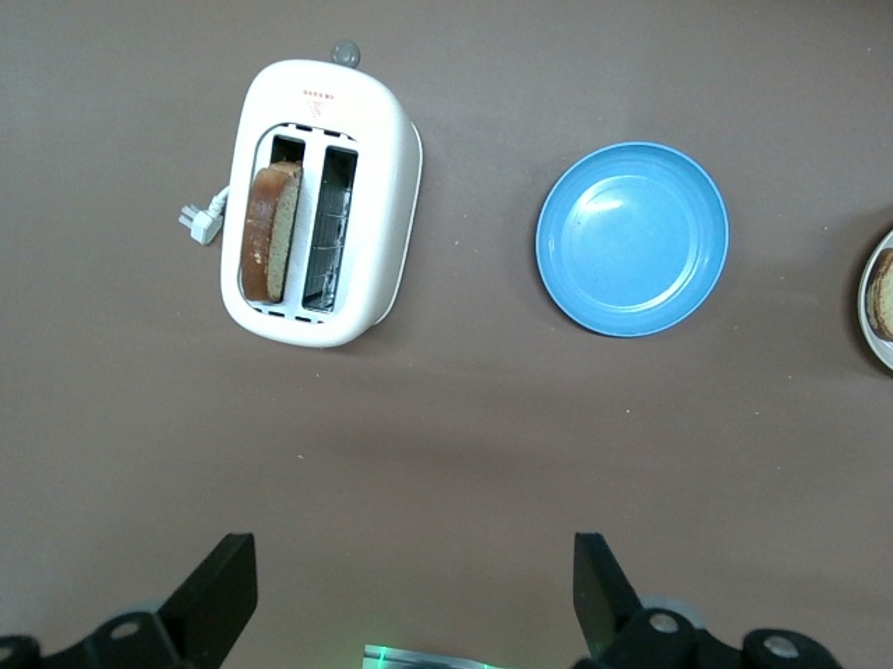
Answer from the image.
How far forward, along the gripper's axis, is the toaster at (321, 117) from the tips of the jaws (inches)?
10.2
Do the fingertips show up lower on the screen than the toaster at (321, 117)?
yes
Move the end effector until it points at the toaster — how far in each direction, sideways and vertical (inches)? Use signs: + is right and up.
-3.4, +8.2
